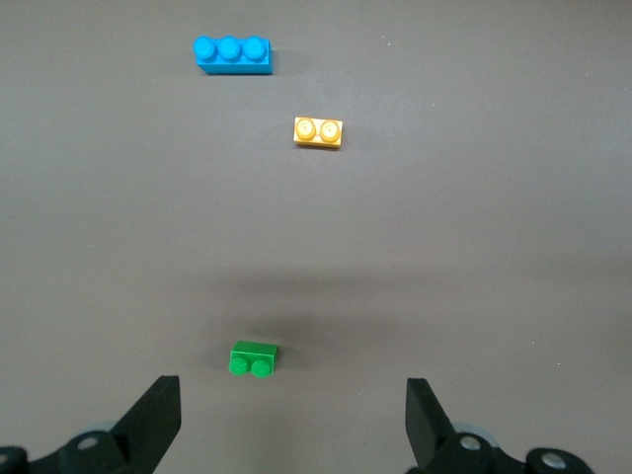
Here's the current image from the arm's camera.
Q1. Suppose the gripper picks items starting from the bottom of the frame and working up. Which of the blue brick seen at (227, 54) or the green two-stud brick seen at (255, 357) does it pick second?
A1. the blue brick

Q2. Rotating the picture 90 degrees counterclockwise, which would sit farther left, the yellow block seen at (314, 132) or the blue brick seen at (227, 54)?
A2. the blue brick

